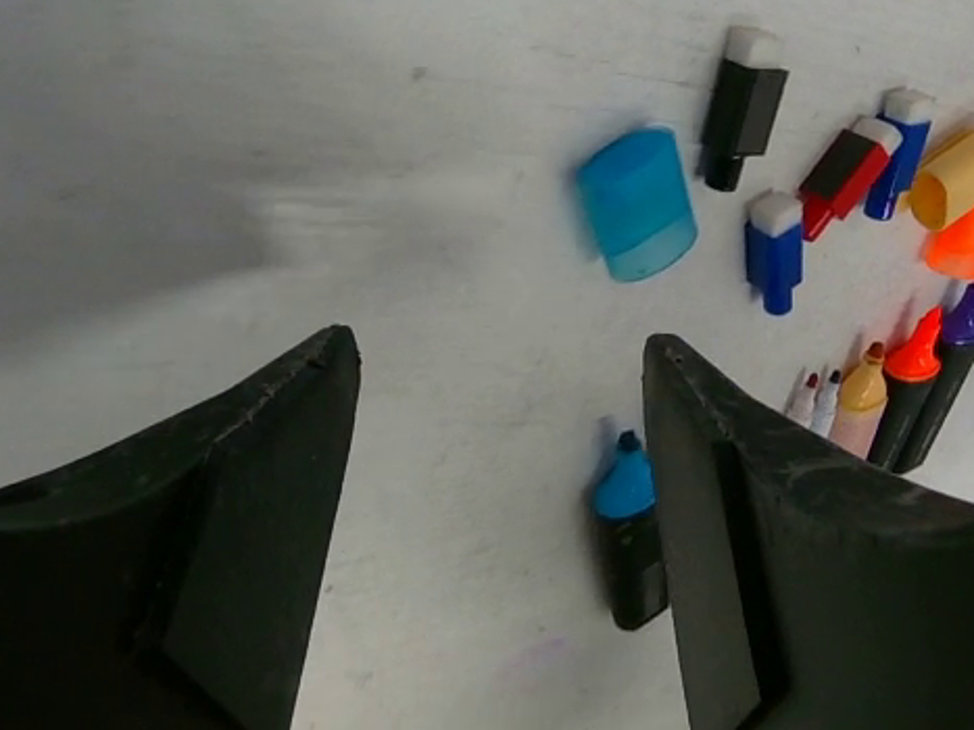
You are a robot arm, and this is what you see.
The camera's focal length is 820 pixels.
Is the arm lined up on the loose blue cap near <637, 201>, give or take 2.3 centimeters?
nope
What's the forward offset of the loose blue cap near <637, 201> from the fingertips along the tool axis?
5.1 centimeters
